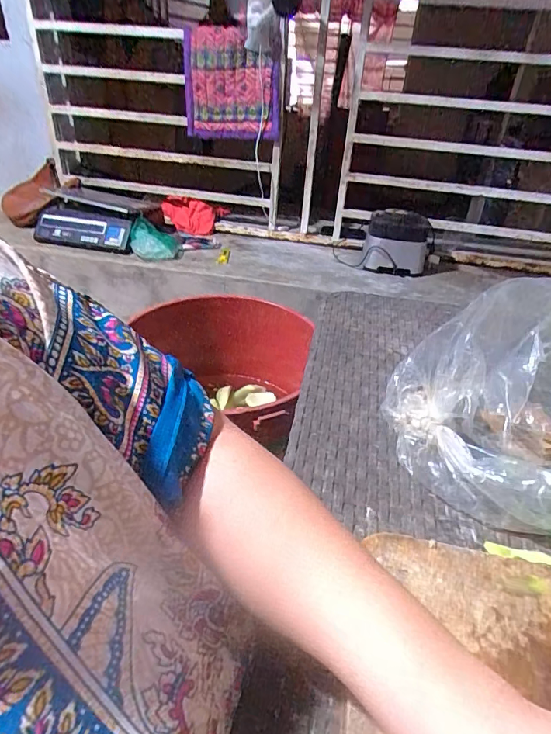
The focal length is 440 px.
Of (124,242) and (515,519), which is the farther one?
(124,242)

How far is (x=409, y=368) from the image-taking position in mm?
519

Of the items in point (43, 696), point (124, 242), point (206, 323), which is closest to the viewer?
point (43, 696)

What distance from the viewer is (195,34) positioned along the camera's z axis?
1288 mm

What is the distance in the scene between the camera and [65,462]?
0.661 feet

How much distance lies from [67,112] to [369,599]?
72.57 inches

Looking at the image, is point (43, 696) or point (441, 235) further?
point (441, 235)

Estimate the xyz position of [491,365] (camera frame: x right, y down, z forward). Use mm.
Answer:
(249, -2, 511)

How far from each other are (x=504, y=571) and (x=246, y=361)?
3.040 feet

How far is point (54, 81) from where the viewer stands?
149.4 centimetres

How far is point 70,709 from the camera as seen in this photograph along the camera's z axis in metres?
0.166

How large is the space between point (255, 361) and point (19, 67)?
1.271 metres

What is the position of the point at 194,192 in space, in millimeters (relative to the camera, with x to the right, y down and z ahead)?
(-305, -658, 1667)

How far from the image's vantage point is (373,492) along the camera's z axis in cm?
40.4

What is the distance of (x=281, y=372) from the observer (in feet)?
3.826

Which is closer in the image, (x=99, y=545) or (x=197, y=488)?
(x=99, y=545)

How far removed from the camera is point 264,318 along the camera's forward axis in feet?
3.605

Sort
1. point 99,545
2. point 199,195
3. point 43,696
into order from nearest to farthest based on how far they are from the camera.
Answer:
point 43,696, point 99,545, point 199,195

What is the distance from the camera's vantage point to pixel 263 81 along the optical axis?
4.327 feet

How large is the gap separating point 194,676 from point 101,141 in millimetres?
1799

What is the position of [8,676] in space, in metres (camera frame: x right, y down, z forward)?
(-0.095, 0.110, 0.157)

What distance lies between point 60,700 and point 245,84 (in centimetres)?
153.2

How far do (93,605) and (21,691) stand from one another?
0.110 feet
